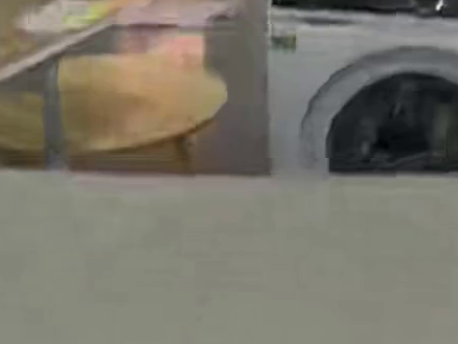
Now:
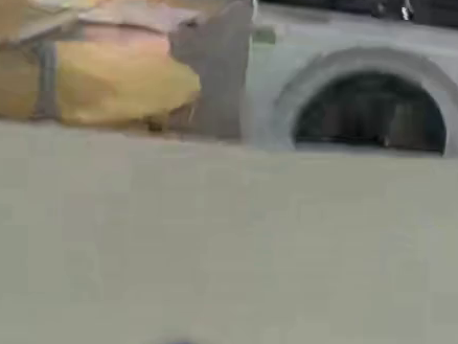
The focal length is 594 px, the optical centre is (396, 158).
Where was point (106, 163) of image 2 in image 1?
[110, 216]
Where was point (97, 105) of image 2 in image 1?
[117, 126]
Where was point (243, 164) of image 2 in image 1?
[266, 204]
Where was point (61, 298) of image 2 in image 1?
out of view
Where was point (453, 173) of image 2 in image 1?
out of view
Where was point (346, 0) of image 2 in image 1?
out of view
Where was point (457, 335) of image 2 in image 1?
out of view
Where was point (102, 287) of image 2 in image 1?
out of view
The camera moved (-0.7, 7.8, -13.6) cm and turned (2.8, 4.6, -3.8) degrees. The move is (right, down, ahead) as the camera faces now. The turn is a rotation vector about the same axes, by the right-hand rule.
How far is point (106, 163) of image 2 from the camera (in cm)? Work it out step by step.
In image 1: (110, 216)
Lens distortion: too large to triangulate
Estimated depth ≈ 83.8 cm
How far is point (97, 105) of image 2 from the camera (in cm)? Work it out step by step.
In image 1: (117, 126)
Lens distortion: too large to triangulate
Estimated depth ≈ 146.3 cm
